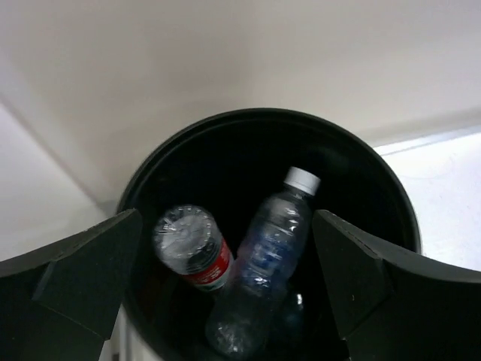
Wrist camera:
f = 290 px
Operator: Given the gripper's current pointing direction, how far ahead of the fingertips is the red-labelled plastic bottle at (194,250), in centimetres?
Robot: Something like 4.7 centimetres.
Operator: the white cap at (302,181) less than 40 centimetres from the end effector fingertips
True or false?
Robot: True.
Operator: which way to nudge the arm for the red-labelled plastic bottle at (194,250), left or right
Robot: Left.
